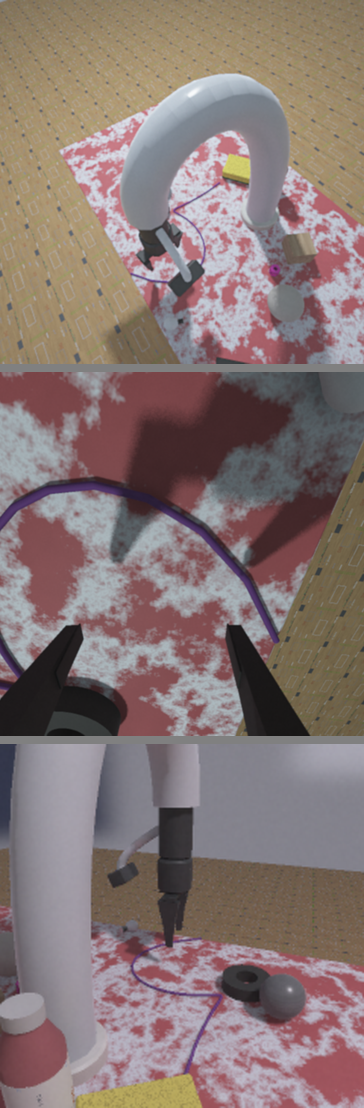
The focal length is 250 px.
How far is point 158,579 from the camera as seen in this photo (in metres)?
0.141

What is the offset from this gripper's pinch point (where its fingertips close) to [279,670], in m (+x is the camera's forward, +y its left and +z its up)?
(1.259, -0.551, -0.610)

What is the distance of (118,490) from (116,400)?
37 mm

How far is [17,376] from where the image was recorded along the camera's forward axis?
9.9 centimetres

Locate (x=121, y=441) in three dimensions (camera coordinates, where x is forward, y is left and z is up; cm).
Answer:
(10.9, 2.7, 5.0)

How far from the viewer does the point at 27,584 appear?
143 mm

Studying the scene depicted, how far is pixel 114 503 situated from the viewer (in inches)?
4.79

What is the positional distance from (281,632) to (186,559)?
4.208 feet

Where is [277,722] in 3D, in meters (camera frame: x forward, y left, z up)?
(0.069, -0.027, -0.047)

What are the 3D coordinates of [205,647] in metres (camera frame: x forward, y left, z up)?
(0.164, -0.016, -0.062)

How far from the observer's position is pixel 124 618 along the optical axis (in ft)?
0.505

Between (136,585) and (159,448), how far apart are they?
76 millimetres

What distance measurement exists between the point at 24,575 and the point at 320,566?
1.172 meters

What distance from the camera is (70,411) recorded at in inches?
4.10

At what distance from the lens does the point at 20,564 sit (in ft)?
0.451

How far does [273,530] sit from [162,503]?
59 mm

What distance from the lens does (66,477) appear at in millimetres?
116

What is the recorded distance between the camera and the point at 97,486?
0.114 meters

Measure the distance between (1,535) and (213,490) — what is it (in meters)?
0.114
